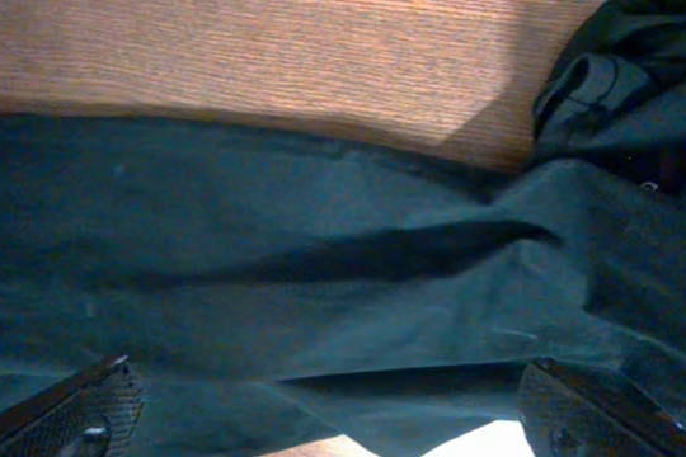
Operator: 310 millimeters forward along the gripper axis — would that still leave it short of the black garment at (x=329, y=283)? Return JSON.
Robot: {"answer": false}
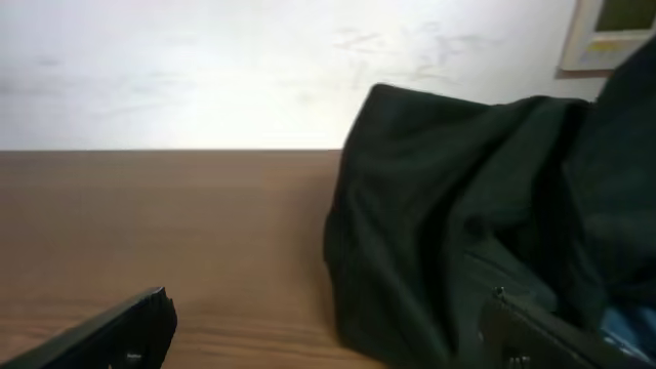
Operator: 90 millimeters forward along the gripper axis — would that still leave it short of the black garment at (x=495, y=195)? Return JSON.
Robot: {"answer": true}
